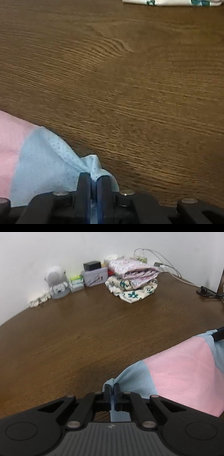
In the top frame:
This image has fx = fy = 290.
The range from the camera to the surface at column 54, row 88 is 24.0 cm.
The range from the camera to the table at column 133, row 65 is 24.6 cm.
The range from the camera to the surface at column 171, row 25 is 27.4 cm.
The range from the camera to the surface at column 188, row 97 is 21.9 cm.
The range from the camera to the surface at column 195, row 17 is 27.9 cm.
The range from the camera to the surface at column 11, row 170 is 18.4 cm.
